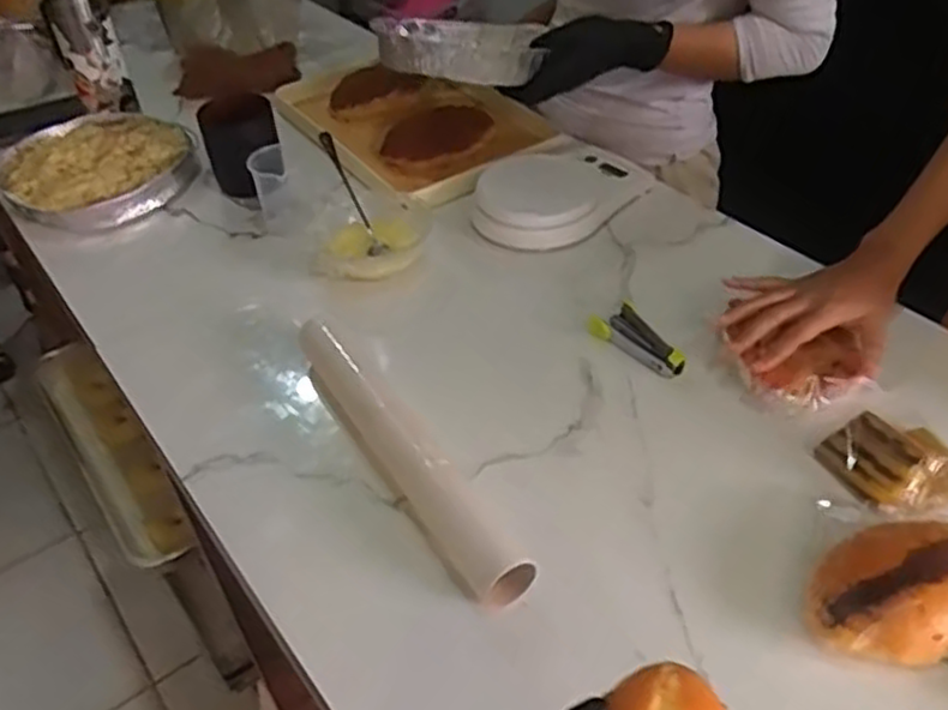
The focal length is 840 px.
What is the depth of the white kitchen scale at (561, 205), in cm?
90.8
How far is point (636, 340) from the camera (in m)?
0.73
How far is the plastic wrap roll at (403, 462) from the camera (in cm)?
65.0
